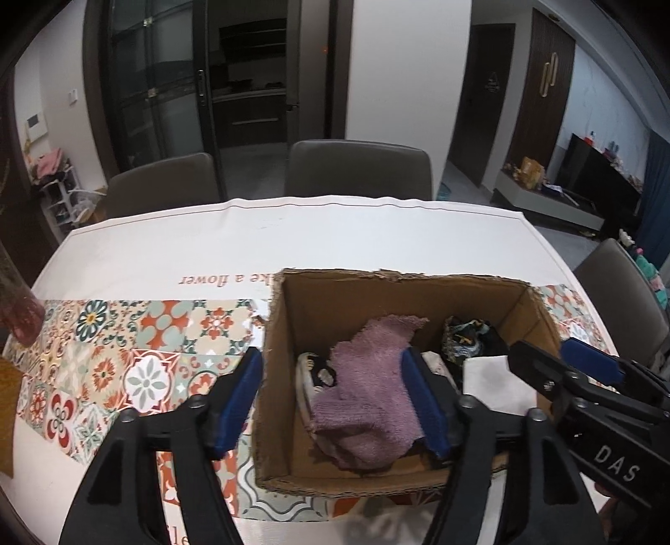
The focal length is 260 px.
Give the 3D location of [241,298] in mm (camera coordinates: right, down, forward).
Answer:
(-133, 19, 365)

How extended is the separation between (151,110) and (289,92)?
849 mm

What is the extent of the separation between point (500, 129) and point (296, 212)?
8.840 ft

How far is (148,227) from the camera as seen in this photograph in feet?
1.62

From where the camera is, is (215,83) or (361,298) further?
(215,83)

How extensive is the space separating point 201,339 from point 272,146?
324.4 centimetres

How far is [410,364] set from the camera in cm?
10.4

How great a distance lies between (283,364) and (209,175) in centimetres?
54.5

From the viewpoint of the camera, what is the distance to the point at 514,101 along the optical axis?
1532 mm

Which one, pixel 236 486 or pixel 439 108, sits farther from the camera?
pixel 439 108

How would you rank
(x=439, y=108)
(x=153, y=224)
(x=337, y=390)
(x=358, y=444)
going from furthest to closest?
(x=439, y=108)
(x=153, y=224)
(x=337, y=390)
(x=358, y=444)

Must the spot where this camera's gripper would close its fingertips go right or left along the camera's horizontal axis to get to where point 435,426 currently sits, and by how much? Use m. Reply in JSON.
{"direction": "right", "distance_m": 0.035}

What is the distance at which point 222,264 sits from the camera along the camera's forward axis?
412mm

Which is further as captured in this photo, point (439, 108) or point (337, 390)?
point (439, 108)

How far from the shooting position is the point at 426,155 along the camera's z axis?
57.5 centimetres

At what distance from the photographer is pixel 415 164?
57.9cm

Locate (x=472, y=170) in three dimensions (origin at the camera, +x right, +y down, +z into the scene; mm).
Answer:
(1703, -1382, 2555)

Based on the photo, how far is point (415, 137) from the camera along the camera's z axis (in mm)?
1171

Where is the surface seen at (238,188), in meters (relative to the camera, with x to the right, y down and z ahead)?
(-0.832, -0.858, 2.076)

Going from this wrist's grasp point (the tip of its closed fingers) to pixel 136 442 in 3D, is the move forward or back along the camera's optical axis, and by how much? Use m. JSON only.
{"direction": "back", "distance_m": 0.081}

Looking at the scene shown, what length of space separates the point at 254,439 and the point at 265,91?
3.28m

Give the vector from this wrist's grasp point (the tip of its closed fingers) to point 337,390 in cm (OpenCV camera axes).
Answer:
(0.5, 4.8, 6.1)

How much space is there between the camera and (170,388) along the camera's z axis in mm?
260

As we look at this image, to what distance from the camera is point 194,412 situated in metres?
0.07

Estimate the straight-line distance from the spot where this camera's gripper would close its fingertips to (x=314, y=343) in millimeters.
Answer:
130

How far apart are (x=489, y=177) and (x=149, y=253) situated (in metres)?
2.97

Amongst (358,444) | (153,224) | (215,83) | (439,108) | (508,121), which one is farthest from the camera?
(215,83)
